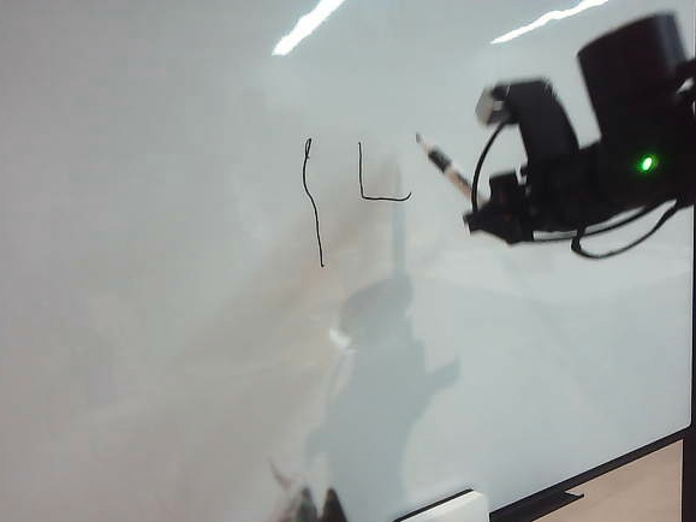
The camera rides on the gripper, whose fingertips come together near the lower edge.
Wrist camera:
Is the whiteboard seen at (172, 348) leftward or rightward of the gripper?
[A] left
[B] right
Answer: A
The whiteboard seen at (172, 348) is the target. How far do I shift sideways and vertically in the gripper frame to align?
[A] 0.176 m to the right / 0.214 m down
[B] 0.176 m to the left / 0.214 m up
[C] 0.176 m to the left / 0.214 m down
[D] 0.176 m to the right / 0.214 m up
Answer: C
